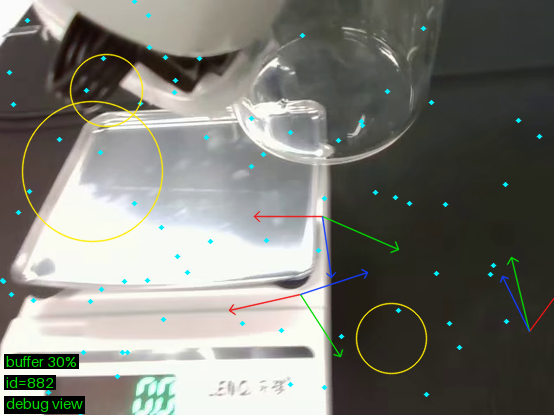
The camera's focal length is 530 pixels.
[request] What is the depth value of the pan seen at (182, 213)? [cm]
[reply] 34.5
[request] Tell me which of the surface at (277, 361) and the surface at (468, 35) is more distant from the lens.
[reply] surface at (468, 35)
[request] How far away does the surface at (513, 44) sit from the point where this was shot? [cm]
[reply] 47.1
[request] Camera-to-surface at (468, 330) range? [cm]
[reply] 30.6
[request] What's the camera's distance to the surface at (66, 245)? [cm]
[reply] 33.5
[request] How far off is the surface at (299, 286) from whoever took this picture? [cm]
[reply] 30.2
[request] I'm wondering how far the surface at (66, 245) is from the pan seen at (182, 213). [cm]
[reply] 7.5
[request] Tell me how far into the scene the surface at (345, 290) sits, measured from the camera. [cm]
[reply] 33.0
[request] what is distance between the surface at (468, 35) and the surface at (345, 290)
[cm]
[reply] 29.6
